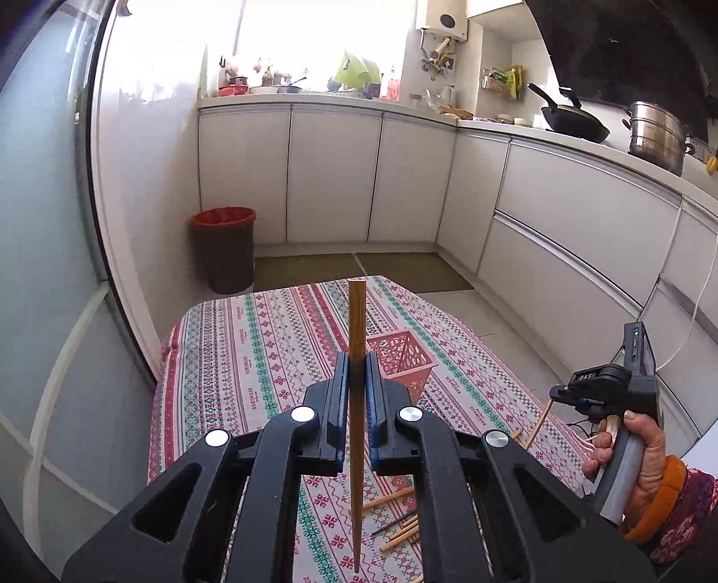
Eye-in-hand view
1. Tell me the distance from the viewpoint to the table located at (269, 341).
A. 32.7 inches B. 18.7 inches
B.
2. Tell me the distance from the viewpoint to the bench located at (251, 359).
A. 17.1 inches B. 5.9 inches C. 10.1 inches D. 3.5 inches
A.
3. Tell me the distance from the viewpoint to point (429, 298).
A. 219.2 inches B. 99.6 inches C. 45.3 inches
C.
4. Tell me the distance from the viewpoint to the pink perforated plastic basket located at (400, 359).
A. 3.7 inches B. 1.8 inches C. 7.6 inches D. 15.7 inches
D.
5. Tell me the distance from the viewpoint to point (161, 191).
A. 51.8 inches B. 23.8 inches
B.
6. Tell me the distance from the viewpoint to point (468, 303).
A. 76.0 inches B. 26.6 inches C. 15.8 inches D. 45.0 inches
D.
